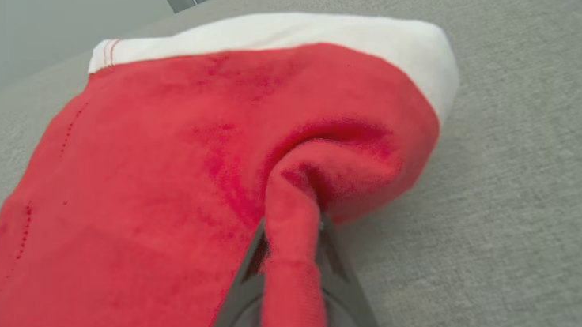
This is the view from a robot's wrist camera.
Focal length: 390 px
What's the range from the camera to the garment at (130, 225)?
0.114 meters
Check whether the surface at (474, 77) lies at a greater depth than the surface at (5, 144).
No
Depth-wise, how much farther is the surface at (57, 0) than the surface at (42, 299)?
0.529 meters
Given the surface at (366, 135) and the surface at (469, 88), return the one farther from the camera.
The surface at (469, 88)
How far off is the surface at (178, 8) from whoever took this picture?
0.672 meters
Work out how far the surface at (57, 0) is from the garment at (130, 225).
0.688 meters
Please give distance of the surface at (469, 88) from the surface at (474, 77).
0.008 meters
